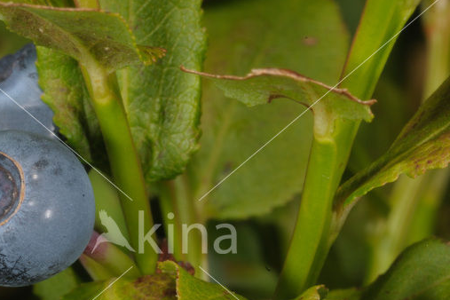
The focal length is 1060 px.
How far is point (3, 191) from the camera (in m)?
0.05
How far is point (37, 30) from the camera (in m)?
0.05
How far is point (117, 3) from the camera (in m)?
0.06
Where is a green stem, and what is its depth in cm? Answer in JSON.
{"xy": [122, 161], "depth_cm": 5.6}
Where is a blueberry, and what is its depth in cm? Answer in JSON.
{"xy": [15, 207], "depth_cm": 5.1}
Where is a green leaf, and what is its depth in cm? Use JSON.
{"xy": [295, 91], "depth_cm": 5.2}
